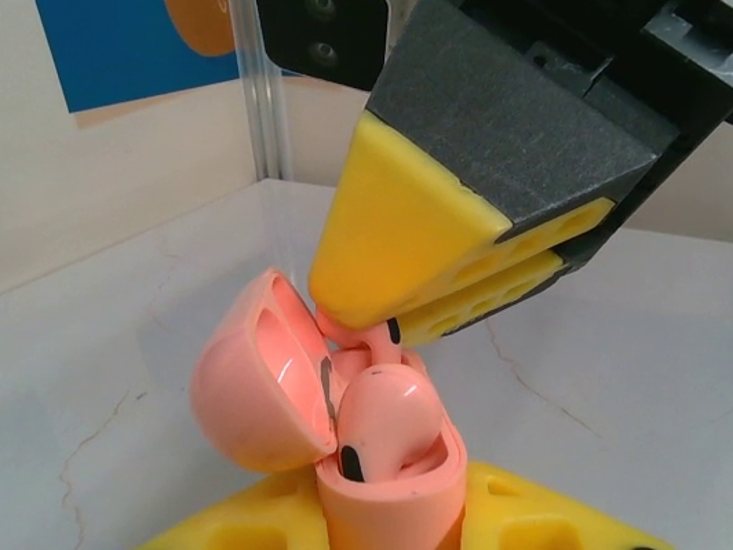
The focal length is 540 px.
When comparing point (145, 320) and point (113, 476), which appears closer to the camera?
point (113, 476)

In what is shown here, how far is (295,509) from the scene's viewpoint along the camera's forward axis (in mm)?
72

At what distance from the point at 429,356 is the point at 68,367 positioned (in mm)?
248

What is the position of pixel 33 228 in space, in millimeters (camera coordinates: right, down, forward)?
(-317, -44, 529)

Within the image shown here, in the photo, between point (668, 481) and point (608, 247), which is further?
point (608, 247)

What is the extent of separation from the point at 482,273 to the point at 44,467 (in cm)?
28.6

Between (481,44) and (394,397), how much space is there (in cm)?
7.3

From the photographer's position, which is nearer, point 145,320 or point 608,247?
point 145,320

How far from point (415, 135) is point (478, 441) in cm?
23.1

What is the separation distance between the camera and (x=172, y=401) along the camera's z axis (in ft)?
1.11

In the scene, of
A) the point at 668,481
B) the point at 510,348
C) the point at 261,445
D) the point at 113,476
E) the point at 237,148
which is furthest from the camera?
the point at 237,148

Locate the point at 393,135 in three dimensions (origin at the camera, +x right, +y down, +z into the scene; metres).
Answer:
(0.005, -0.025, 0.099)

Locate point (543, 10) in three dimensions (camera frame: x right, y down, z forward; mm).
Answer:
(37, -56, 114)

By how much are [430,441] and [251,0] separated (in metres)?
0.74

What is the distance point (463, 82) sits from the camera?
0.10 m

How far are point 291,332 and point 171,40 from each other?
2.114 feet

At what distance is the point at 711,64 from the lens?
0.10 metres

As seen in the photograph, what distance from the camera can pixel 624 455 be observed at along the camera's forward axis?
274 millimetres

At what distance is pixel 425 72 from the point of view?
10.4 cm

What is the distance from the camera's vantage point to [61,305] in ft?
1.50

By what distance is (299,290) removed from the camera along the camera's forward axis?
461 millimetres

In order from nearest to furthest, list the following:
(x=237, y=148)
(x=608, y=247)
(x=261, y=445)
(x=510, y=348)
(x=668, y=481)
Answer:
(x=261, y=445) < (x=668, y=481) < (x=510, y=348) < (x=608, y=247) < (x=237, y=148)

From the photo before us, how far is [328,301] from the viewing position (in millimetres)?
110
